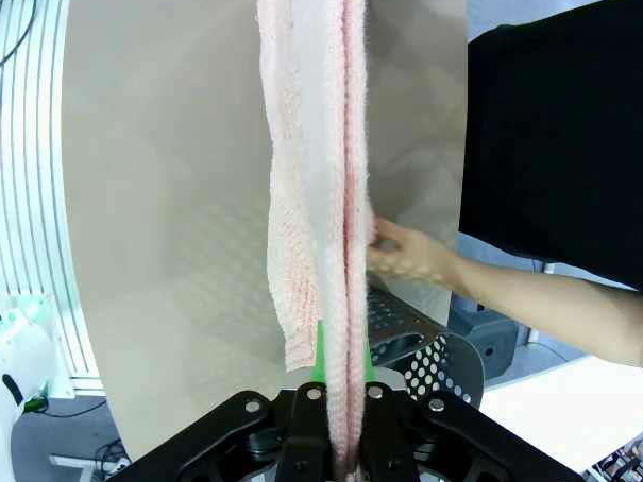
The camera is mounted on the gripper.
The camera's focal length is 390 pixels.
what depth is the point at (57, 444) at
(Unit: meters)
1.515 meters

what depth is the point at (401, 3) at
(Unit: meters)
0.489 meters

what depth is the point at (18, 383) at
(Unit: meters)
0.484 meters

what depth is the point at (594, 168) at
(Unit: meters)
0.352 meters

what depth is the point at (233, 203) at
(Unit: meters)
0.516 meters

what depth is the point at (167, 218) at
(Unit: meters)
0.500 meters

